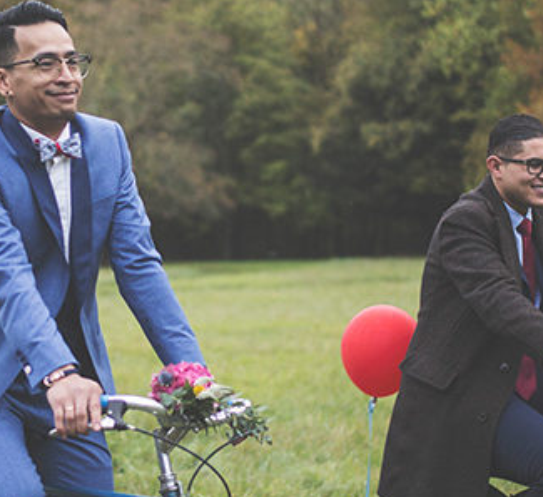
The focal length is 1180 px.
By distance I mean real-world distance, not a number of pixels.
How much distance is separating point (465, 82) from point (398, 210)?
6.65 metres

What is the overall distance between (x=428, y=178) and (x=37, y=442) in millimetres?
44773

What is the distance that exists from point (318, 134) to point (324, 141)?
0.48 meters

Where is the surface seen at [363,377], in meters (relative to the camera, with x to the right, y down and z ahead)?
(0.37, 0.51, 4.72)

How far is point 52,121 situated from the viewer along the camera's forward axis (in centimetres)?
320

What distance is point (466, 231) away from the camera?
4.17 metres

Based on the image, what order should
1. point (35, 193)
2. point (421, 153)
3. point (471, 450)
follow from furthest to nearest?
point (421, 153)
point (471, 450)
point (35, 193)

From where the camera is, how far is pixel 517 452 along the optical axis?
3.99 m

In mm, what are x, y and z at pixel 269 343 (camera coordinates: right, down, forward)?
(-22, 1259, 15553)

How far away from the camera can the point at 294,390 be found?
1126 centimetres

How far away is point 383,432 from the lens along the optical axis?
916cm

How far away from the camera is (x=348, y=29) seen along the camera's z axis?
171 ft

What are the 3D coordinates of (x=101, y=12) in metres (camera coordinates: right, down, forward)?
(-6.69, -9.20, 46.50)

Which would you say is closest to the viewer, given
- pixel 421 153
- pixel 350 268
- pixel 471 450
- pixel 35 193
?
pixel 35 193

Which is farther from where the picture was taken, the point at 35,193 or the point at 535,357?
the point at 535,357

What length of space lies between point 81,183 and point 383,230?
48.7 m

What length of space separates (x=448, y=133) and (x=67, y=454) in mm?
44902

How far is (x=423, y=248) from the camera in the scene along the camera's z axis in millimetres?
48979

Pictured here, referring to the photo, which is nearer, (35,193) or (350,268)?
(35,193)

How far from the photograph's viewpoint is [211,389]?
2.67 metres

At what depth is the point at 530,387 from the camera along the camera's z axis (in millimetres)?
4189

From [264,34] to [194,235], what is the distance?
9.56 m
